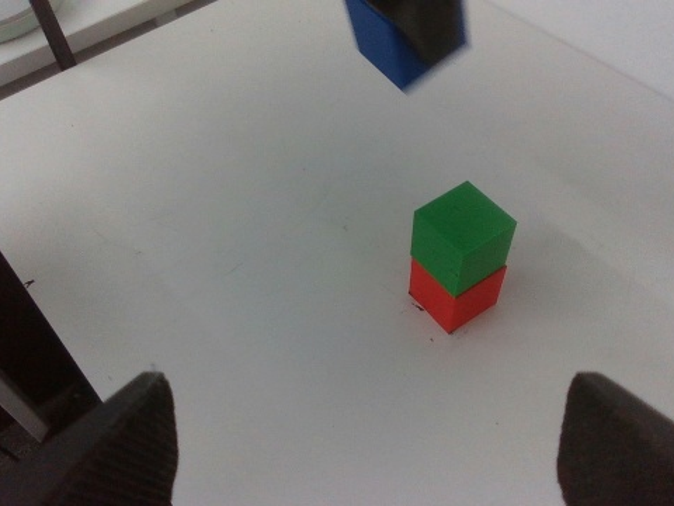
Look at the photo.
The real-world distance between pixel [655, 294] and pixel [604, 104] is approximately 226 mm.
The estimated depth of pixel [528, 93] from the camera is 654 mm.
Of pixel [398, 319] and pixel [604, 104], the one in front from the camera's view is pixel [398, 319].
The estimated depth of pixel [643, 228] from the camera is 548 mm.
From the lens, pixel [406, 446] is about 442 mm away.
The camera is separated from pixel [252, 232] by 558 mm.
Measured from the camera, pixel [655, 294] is 508 mm away.
